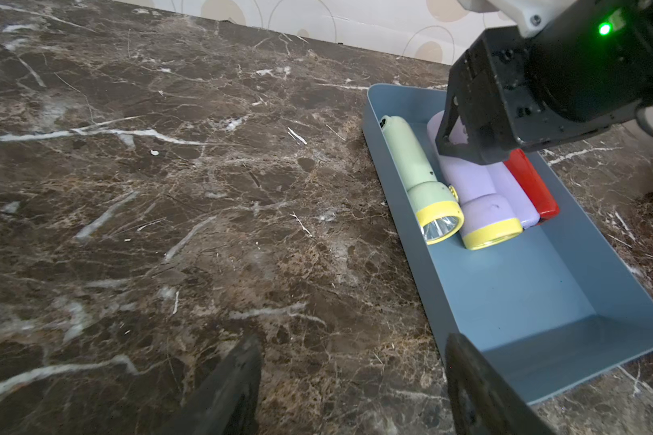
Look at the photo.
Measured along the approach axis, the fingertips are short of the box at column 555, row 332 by 8.9 centimeters.
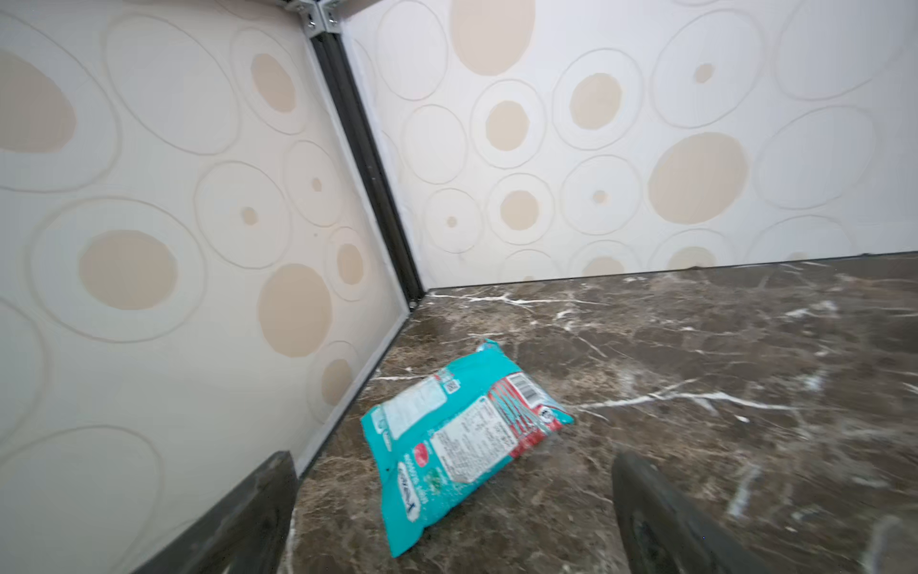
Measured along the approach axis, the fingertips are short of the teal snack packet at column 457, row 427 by 13.2 centimeters.
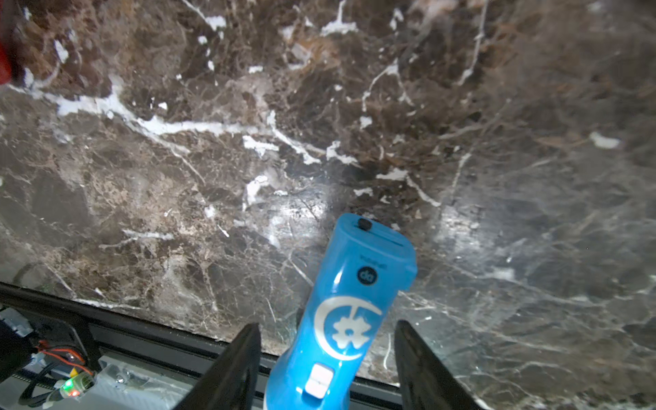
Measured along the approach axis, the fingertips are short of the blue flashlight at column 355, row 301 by 0.5 centimeters.
